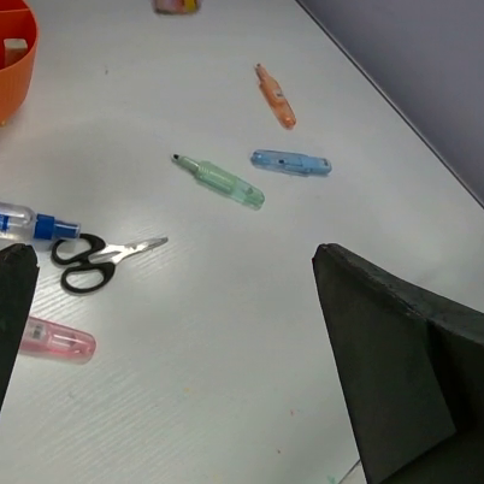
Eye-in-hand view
Question: Relative to the scissors, is steering to the left a move away from or toward it?
Answer: Toward

Question: Would a small pan to the right move the scissors closer to the edge of the picture?
Answer: Yes

